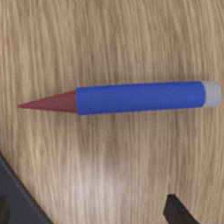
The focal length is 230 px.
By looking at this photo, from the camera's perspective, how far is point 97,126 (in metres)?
0.150

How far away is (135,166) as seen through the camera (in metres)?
0.154

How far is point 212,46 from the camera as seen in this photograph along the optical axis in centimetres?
15.3

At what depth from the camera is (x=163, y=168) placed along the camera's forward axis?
0.513 feet

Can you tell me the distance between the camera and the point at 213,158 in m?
0.160

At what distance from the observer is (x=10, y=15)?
0.138 meters

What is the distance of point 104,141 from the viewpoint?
0.151 m

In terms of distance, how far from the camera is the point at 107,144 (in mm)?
151

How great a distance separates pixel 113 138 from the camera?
151 mm
